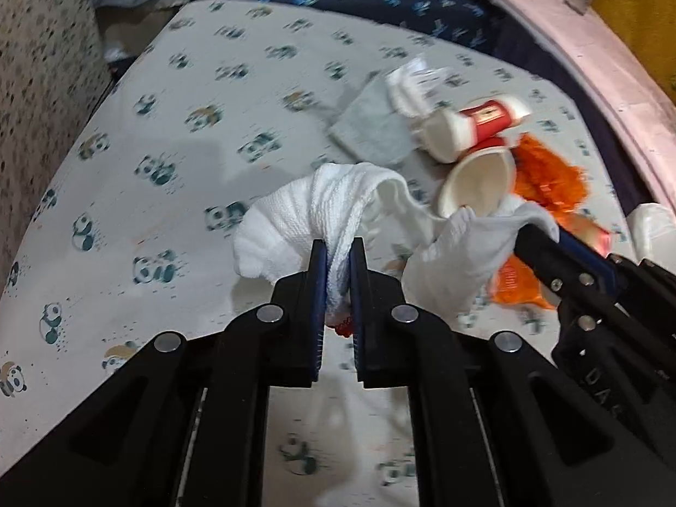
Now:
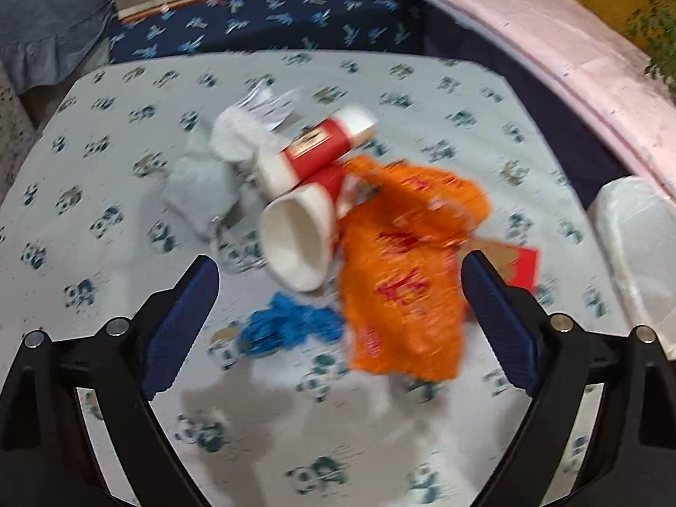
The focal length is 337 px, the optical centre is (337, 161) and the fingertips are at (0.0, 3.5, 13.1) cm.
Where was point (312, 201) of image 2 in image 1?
[506, 158]
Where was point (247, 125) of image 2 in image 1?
[411, 87]
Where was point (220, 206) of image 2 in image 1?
[399, 151]
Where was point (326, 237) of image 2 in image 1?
[509, 187]
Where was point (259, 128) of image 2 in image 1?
[417, 93]
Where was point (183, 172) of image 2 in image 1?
[358, 114]
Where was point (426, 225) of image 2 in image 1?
[558, 194]
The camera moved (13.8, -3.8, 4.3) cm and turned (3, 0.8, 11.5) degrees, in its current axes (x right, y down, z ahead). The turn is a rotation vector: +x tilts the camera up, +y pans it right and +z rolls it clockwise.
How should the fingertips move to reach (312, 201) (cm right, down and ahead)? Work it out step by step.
Match in image 1: (506, 158)
Lens distortion: too large to triangulate
Depth ≈ 19.5 cm
Right of the camera = (x - centre x) · depth / focal length = (312 - 337) · 19.5 / 337 = -1.4 cm
Down from the camera = (y - centre y) · depth / focal length = (201 - 161) · 19.5 / 337 = 2.3 cm
Offset = (right, down, depth) - fingertips = (-1.4, 2.3, 19.5) - (0.0, 3.5, 13.1) = (-1.4, -1.2, 6.4) cm
Between the fingers? no
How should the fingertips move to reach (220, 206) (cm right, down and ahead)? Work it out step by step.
Match in image 1: (399, 151)
Lens distortion: small
Without the rotation = (399, 151) rotated by (-3, -0.8, -11.5) degrees = (393, 157)
Parallax in x = 393 - 220 = 173 px
Pixels from centre = 393 - 337 = 56 px
Depth = (focal length · move right - pixels from centre · move ahead) / parallax = (337 · 13.8 - 56 · 4.3) / 173 = (4650.6 - 240.8) / 173 = 4409.8 / 173 = 25.5 cm
Right of the camera ≈ -9.3 cm
Down from the camera ≈ 3.6 cm
Offset = (right, down, depth) - fingertips = (-9.3, 3.6, 25.5) - (0.0, 3.5, 13.1) = (-9.3, 0.1, 12.4) cm
Between the fingers? no
